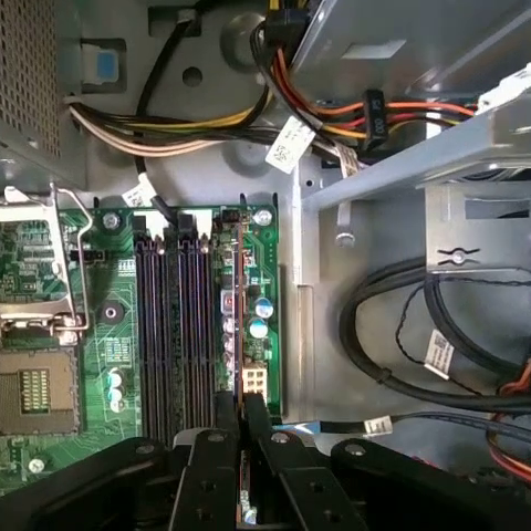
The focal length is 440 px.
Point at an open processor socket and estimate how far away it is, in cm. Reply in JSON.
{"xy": [31, 382], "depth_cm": 20.7}
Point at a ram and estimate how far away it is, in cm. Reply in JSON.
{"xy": [237, 315], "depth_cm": 20.3}
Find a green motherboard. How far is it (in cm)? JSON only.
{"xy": [108, 320], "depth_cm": 20.8}
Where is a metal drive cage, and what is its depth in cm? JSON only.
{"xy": [407, 166], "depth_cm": 10.5}
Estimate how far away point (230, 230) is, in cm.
20.8
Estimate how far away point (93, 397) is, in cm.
21.0
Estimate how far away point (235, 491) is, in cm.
8.6
